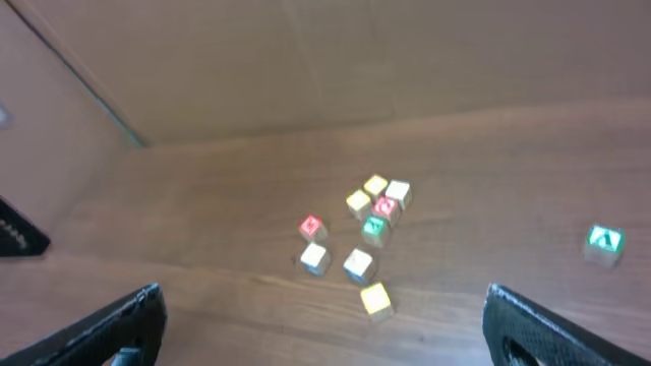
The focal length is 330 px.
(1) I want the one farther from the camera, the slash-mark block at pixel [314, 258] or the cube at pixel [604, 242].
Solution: the slash-mark block
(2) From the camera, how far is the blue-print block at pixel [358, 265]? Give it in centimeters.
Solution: 44.6 cm
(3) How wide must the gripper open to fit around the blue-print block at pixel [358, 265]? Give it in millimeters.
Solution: 43 mm
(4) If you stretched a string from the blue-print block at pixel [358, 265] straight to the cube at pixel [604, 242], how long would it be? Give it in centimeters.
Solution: 27.9 cm
